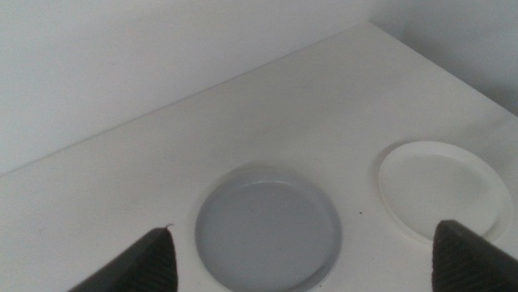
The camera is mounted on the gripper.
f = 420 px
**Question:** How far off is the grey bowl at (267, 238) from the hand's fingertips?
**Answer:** Roughly 44.1 cm

